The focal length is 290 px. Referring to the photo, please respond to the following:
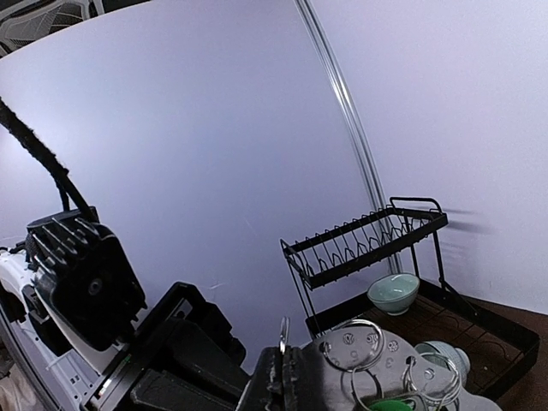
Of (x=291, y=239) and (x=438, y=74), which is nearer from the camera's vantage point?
(x=438, y=74)

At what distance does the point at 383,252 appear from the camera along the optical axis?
420mm

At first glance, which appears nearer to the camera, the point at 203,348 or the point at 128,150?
the point at 203,348

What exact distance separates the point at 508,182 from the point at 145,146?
2.394 ft

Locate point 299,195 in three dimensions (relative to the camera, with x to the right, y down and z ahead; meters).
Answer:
(0.052, -0.016, 0.704)

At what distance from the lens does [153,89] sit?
0.58 metres

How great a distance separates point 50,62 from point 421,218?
89.3 centimetres

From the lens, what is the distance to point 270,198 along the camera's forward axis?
677 mm

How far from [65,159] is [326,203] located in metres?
0.63

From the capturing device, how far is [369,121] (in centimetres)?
72.2

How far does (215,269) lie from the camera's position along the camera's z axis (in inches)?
24.71

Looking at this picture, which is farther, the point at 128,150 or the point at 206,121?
the point at 206,121

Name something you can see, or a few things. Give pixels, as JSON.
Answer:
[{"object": "pale bowl", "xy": [394, 292]}, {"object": "green tag", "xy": [394, 405]}]

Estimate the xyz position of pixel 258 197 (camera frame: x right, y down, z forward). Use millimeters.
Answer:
(-45, -12, 668)

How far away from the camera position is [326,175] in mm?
733

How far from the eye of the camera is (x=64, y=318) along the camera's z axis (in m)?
0.08

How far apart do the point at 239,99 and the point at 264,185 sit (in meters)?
0.21

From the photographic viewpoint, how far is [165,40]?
589 mm
